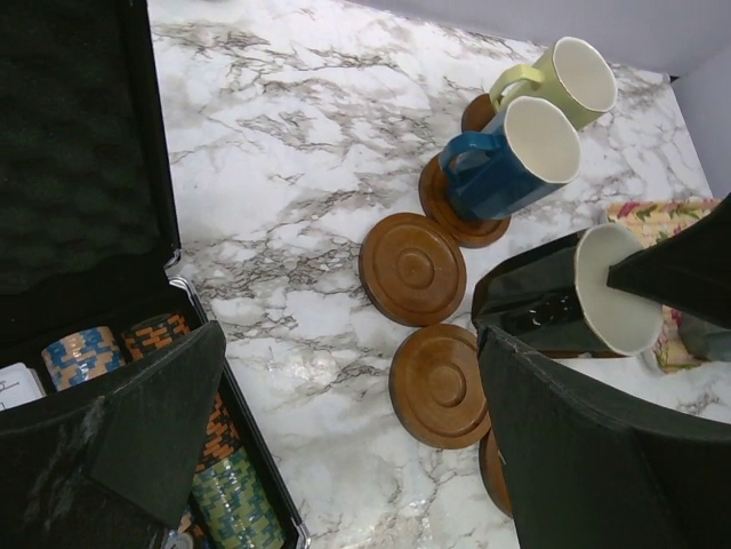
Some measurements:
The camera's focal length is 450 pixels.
Q1. What is the length of the dark blue cup near (504, 166) at its widest or tallest, whichever is longer?
a. 3.4 centimetres
b. 8.1 centimetres
c. 5.2 centimetres
d. 12.4 centimetres
A1. d. 12.4 centimetres

Q2. Which one is more distant from the lens: the pale yellow-green cup near (572, 77) or the dark blue cup near (504, 166)?
a. the pale yellow-green cup
b. the dark blue cup
A2. a. the pale yellow-green cup

Q3. What's the grasp width for the dark blue cup near (504, 166)?
a. 7.7 centimetres
b. 12.0 centimetres
A3. a. 7.7 centimetres

Q4. How much is the distance from the pale yellow-green cup near (572, 77) to the dark blue cup near (504, 166)?
a. 7.3 centimetres
b. 27.9 centimetres
c. 14.3 centimetres
d. 3.7 centimetres
A4. c. 14.3 centimetres

